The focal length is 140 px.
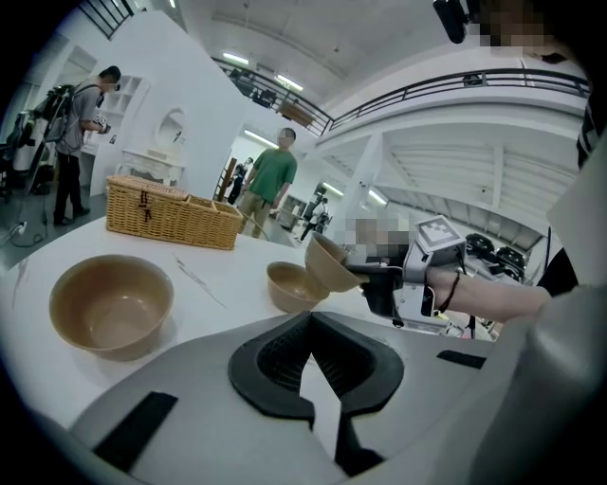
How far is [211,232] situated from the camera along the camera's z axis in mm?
292

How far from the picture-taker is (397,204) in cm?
198.9

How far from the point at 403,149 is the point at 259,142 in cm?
415.6

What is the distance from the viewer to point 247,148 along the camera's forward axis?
3.95m

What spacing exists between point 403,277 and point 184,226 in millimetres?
399

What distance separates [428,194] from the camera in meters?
1.16

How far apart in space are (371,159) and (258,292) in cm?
218.9

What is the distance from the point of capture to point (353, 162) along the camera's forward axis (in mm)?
3711

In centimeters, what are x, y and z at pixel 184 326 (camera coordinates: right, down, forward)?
(-13.8, 9.6, 11.8)

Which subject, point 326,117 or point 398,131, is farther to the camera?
point 326,117

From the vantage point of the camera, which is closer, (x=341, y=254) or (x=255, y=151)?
(x=341, y=254)

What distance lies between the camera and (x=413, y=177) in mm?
2777

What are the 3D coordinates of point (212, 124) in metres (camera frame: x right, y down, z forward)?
(-1.474, -1.829, 1.625)

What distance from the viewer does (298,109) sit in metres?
3.26

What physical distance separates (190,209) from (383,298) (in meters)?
0.39

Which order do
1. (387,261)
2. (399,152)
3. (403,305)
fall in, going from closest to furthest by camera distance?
(403,305) → (387,261) → (399,152)

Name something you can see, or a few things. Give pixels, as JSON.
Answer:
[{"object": "wicker basket", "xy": [171, 210]}]

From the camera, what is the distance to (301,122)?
11.465 ft
